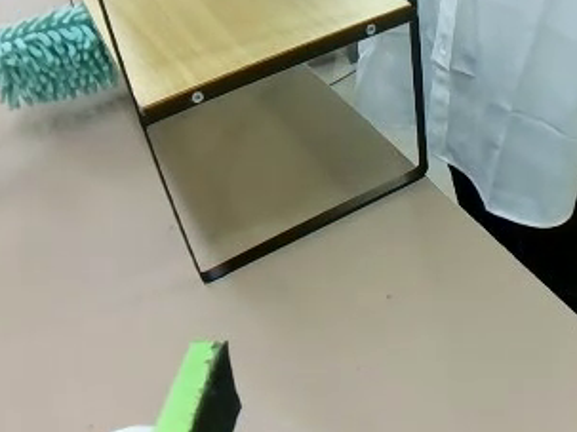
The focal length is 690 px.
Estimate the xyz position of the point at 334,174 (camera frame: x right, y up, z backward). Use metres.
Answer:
(0.039, 0.036, -0.589)

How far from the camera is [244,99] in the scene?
696mm

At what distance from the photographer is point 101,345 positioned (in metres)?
0.498

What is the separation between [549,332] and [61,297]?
372mm

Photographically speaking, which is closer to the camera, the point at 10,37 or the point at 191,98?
the point at 191,98

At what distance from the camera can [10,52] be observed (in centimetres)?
64.5

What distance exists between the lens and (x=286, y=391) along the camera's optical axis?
444 millimetres

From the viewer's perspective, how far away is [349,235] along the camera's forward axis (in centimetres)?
53.4

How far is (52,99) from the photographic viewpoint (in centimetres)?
70.0

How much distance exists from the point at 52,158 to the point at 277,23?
323mm

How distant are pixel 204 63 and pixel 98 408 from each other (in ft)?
0.809

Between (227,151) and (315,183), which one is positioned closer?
(315,183)

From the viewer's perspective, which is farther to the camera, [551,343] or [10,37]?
[10,37]

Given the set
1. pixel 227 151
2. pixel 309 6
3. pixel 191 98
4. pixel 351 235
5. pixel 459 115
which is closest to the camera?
pixel 191 98

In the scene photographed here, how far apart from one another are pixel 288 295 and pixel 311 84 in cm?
27.5

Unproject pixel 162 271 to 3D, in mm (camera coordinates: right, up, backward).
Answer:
(-100, -44, -541)

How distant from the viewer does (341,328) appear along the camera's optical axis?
0.472 metres

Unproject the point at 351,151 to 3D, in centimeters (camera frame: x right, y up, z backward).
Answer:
(5.6, 5.7, -60.8)

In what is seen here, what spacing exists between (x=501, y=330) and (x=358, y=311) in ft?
0.331

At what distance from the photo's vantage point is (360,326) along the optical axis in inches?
18.52

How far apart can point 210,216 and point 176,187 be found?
0.053m

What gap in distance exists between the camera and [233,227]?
0.565 m

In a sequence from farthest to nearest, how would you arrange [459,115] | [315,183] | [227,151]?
[459,115]
[227,151]
[315,183]
